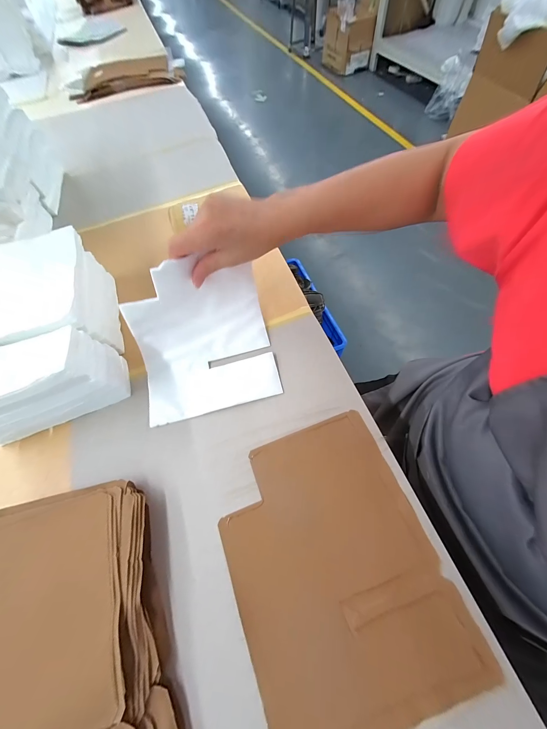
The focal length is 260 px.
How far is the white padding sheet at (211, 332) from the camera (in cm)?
32.2
